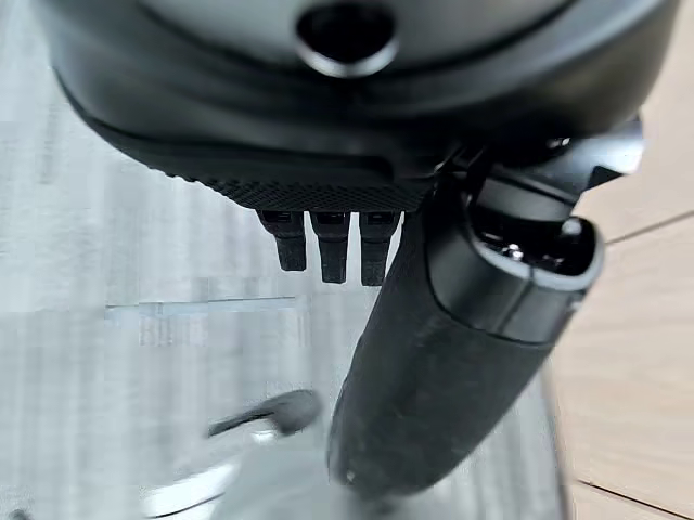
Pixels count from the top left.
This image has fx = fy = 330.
Operator: I want to know how far the spot at x=23, y=232 is from the camera. Reply in plain English.
Robot: Roughly 20.4 in.
Operator: Tell me which of the spot at x=556, y=208 and the spot at x=653, y=399 sits nearer to the lens. Reply in plain English.
Robot: That would be the spot at x=556, y=208.
Operator: Which one's further back, the spot at x=527, y=304 or the spot at x=190, y=293? Reply in plain English.
Robot: The spot at x=190, y=293 is the farther one.
Operator: How far is the spot at x=107, y=360 from me, looking through this camera? Reply in plain English.
Robot: Looks like 20.2 in.
Operator: What's the range from the camera to the spot at x=666, y=350? Reply in plain English.
Robot: Around 20.1 in.
Operator: Kindly provide the distance between the spot at x=190, y=293 and the spot at x=527, y=304. Reply in plain English.
Robot: Straight line: 24.0 in.
